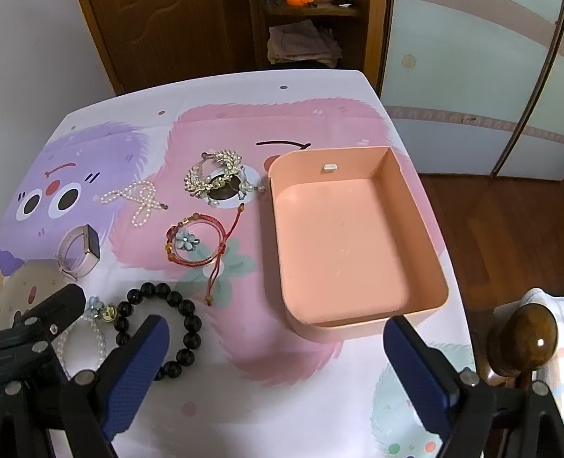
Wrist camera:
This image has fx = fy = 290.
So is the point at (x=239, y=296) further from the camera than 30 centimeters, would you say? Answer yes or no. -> no
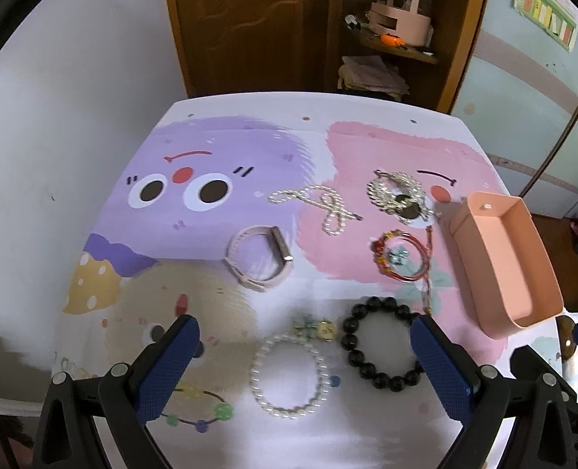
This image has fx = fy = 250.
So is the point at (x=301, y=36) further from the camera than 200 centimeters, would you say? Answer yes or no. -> no
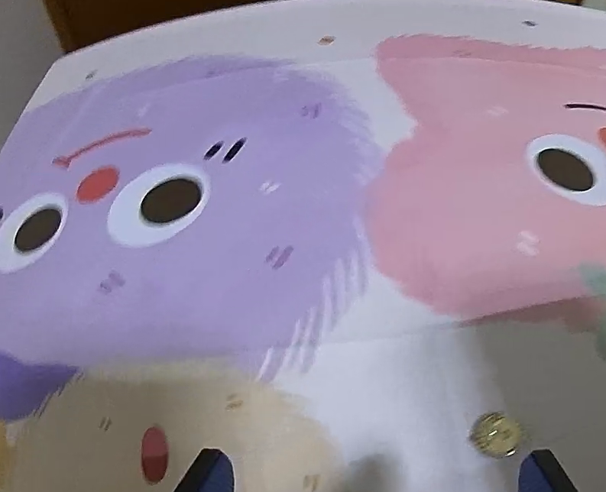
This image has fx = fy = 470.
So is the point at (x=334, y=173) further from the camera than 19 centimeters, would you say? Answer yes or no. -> yes
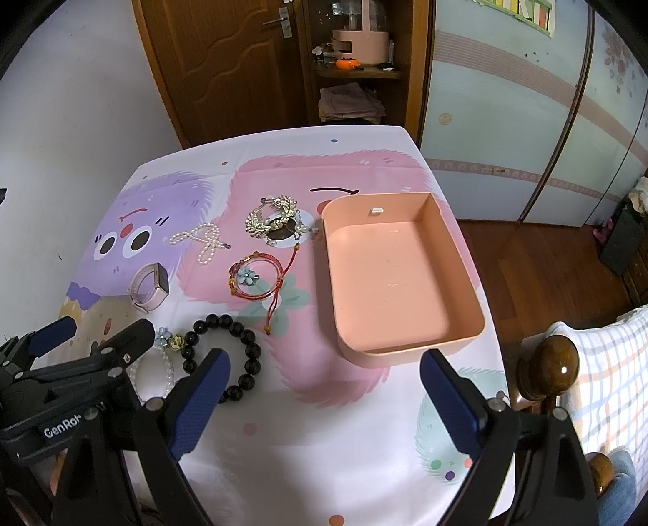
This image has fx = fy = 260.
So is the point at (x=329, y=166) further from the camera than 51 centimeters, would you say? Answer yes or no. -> no
